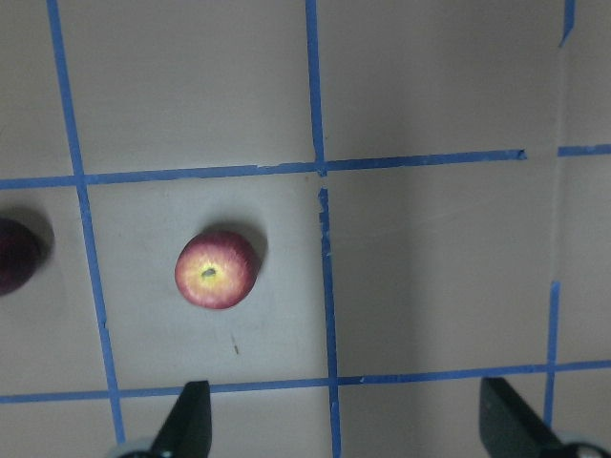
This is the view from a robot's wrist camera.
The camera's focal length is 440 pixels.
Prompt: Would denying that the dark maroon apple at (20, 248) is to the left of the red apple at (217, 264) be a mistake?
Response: Yes

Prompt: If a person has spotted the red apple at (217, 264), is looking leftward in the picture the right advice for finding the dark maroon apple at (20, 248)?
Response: Yes

